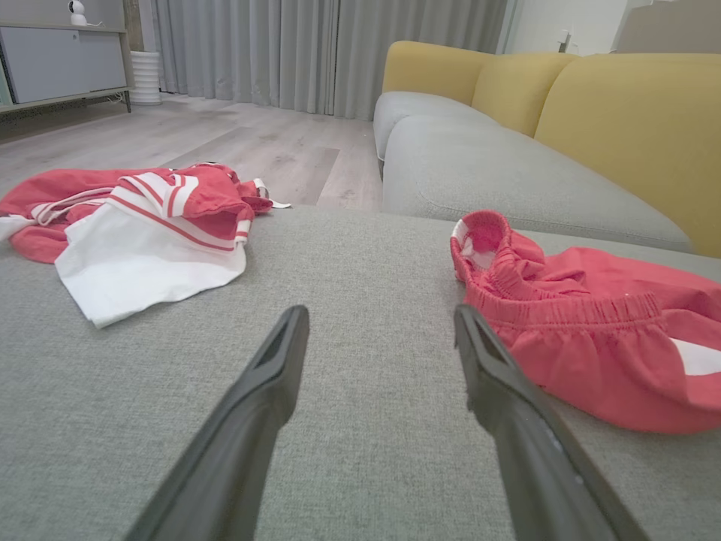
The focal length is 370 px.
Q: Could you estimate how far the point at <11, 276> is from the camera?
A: About 267 mm
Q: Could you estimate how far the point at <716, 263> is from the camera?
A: About 436 mm
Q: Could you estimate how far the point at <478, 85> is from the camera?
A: About 2477 mm
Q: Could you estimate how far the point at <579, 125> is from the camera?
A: About 1203 mm
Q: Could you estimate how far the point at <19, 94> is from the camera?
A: About 1730 mm
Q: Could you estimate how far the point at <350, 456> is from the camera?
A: About 167 mm
